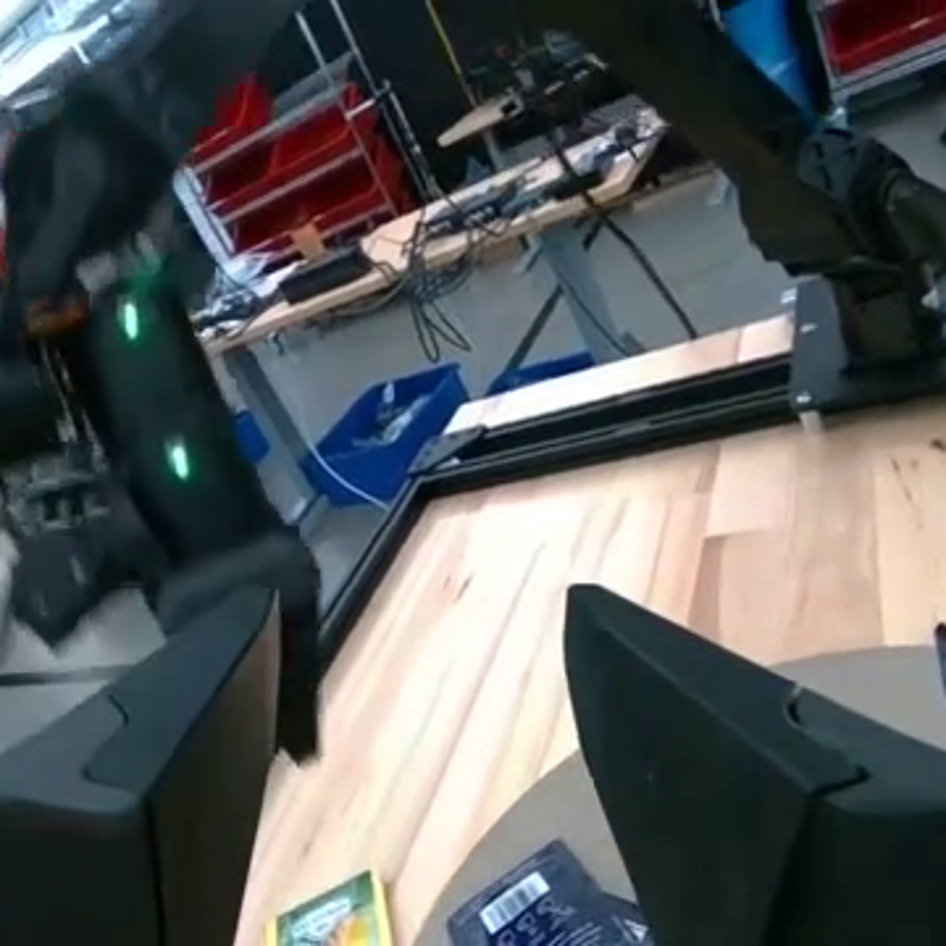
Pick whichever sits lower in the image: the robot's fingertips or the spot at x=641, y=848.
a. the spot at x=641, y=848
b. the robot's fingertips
a. the spot at x=641, y=848
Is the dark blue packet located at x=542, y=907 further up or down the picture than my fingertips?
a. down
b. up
a. down
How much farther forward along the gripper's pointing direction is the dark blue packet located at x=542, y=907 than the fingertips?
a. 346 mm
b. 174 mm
b. 174 mm
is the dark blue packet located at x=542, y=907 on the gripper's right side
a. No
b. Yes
b. Yes
